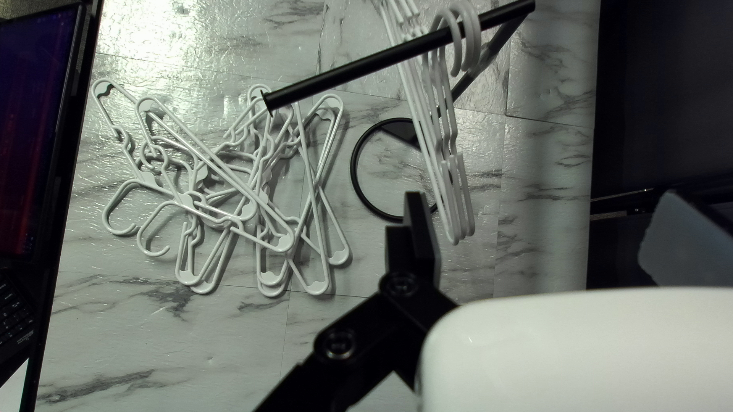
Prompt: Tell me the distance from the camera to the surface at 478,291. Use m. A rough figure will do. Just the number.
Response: 0.63

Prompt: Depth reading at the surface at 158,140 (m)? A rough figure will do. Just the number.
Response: 0.57

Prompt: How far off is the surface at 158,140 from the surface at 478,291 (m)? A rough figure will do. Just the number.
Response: 0.52

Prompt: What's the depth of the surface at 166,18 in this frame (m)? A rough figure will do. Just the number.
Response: 0.59

